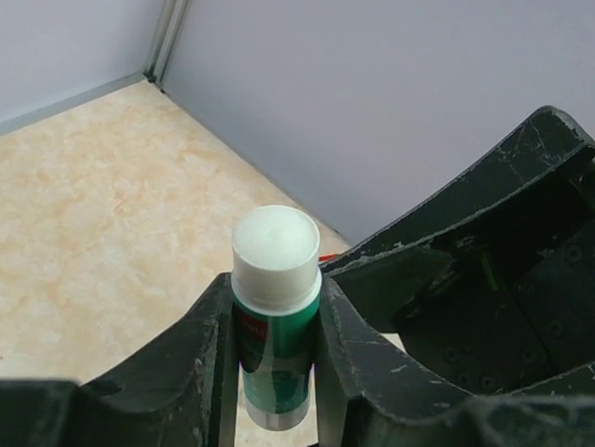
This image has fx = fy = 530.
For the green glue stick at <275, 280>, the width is 0.7 inches.
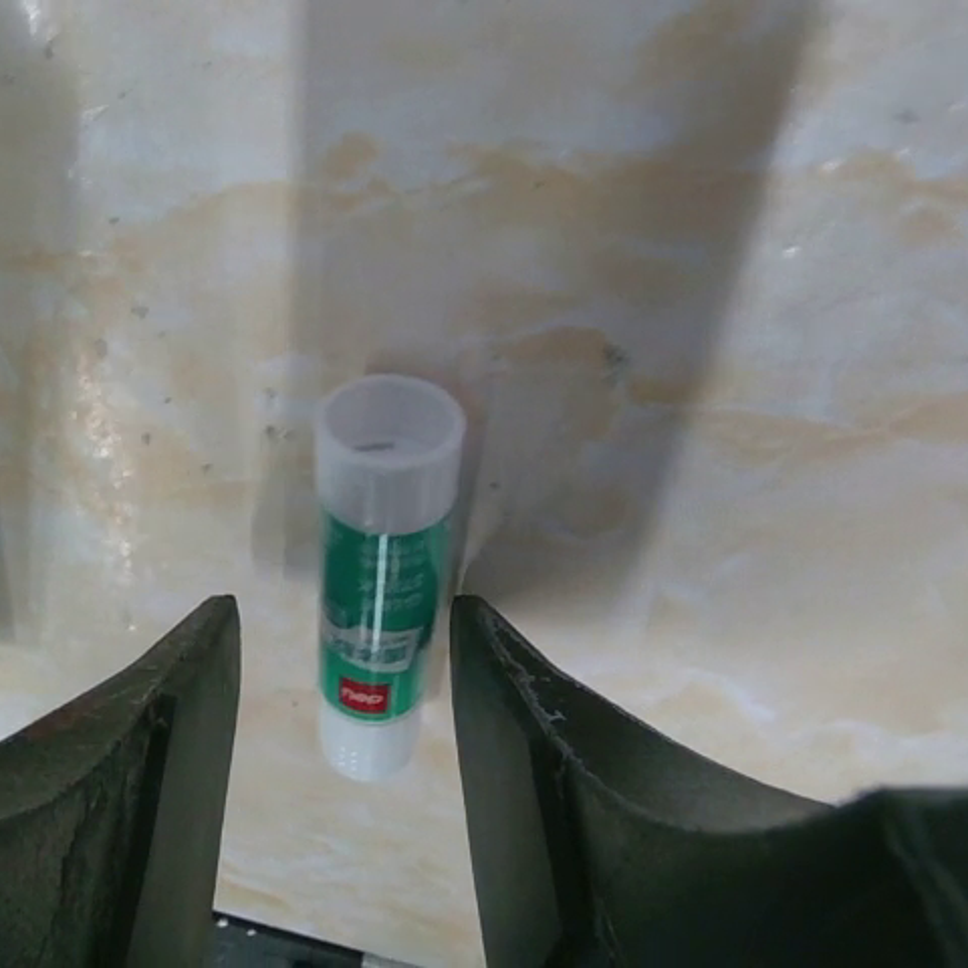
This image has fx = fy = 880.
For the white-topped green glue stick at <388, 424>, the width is 0.7 inches.
